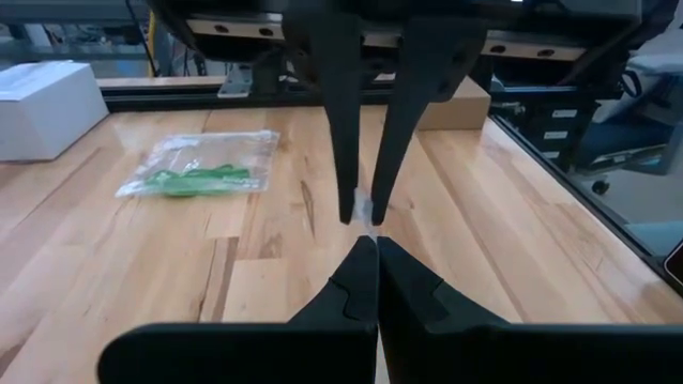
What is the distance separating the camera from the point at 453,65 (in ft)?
0.46

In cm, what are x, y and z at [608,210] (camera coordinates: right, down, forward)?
(28.6, 1.9, 36.6)

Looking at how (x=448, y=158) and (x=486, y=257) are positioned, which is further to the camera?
(x=448, y=158)

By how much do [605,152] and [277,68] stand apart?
108.1 cm

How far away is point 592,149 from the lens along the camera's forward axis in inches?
42.80

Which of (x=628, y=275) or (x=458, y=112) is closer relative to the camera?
(x=628, y=275)

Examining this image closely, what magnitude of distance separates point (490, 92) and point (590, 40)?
20.31 inches

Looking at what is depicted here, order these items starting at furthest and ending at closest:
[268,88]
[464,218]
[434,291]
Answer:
[268,88], [464,218], [434,291]

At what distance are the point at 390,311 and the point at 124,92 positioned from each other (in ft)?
2.24

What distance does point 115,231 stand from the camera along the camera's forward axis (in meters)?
0.34

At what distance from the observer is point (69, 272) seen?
293mm

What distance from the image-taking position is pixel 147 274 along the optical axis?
292 millimetres

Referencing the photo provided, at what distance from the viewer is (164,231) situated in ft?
1.10

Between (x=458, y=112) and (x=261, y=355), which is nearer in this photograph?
(x=261, y=355)

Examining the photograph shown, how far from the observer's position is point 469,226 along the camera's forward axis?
0.34m

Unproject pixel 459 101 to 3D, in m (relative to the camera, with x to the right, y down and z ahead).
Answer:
(0.172, -0.132, 0.502)

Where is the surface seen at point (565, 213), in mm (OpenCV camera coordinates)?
(236, 23, 361)

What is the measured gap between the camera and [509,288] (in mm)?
282

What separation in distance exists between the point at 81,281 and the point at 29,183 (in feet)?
0.68

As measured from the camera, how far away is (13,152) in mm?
429

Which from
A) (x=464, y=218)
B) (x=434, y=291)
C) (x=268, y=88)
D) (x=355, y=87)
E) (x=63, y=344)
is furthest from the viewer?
(x=268, y=88)

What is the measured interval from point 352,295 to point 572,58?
0.15m

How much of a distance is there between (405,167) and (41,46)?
3.15 meters
